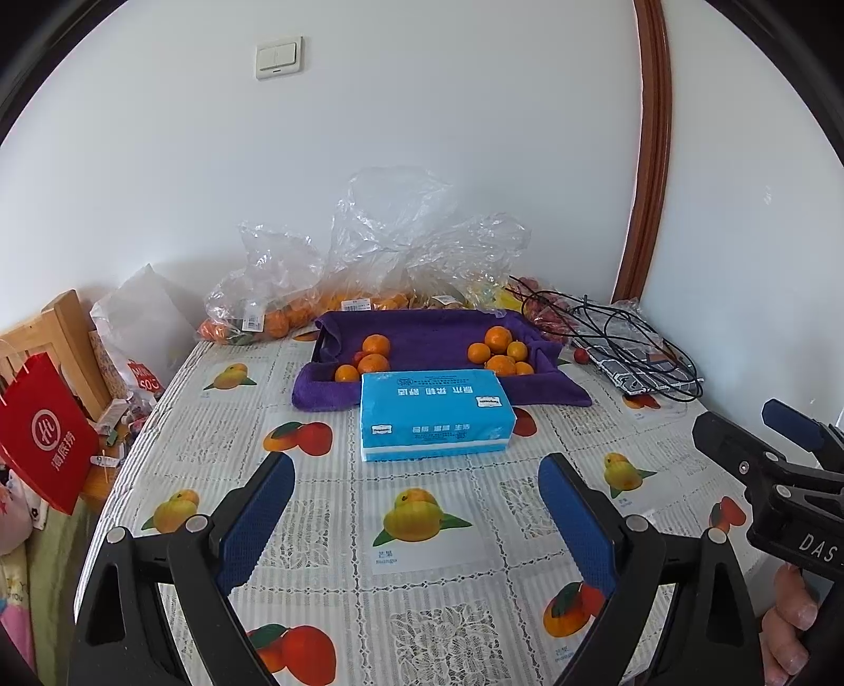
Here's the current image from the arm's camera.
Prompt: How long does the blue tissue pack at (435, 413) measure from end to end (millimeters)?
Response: It's about 153 mm long.

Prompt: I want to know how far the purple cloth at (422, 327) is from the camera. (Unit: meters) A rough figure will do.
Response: Roughly 0.56 m from the viewpoint.

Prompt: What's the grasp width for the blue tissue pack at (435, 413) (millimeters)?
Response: Around 94 mm, I'd say.

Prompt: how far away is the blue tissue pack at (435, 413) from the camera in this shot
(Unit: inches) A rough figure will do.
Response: It's roughly 12 in from the lens.

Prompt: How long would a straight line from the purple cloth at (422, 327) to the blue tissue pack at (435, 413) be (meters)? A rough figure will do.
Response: Close to 0.27 m.

